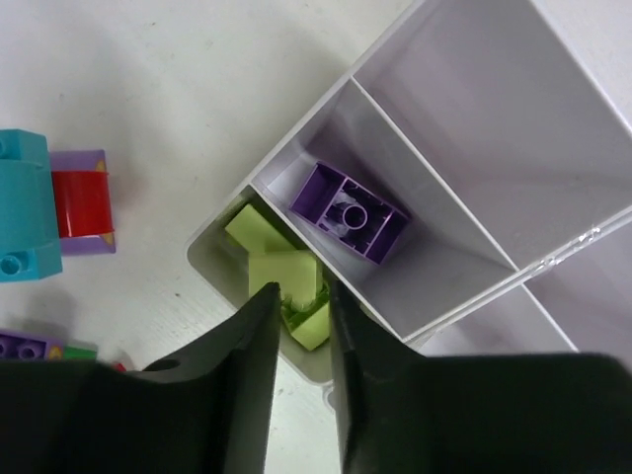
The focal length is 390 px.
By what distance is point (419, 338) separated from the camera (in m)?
0.164

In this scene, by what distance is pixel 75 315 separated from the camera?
244 mm

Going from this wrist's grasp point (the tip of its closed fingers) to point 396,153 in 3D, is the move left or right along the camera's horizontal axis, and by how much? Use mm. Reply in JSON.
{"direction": "right", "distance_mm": 35}

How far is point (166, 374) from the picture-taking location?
6.4 cm

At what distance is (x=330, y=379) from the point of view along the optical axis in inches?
7.44

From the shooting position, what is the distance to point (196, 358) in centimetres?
7.7

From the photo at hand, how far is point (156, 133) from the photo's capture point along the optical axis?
9.20 inches

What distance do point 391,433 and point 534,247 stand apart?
4.72 inches

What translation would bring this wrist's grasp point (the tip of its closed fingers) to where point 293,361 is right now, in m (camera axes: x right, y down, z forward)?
(-0.006, 0.040, 0.040)

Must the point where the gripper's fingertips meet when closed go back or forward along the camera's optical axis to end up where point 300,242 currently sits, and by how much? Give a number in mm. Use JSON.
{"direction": "forward", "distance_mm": 62}

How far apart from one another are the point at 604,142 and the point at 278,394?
0.744 ft

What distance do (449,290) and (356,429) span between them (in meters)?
0.114

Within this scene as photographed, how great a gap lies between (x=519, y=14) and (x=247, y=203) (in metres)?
0.145

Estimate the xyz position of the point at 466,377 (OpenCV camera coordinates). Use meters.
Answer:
(0.013, 0.012, 0.033)

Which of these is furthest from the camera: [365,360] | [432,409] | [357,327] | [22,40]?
[22,40]

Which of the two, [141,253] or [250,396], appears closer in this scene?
[250,396]

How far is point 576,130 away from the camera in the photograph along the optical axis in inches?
5.18

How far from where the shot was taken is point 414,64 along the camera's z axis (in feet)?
0.581

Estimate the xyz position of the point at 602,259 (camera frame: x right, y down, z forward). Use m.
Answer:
(0.167, 0.011, 0.226)

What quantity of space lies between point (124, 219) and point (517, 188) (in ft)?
0.719

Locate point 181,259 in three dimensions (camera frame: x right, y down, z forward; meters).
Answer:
(-0.086, 0.012, 0.245)

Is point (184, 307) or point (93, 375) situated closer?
point (93, 375)

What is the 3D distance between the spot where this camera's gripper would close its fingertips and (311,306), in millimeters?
66

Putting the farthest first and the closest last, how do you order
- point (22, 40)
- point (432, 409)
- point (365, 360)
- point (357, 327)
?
point (22, 40) → point (357, 327) → point (365, 360) → point (432, 409)

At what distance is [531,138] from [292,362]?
0.469ft

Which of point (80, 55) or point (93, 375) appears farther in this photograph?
point (80, 55)

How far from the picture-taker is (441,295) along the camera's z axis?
0.169 metres
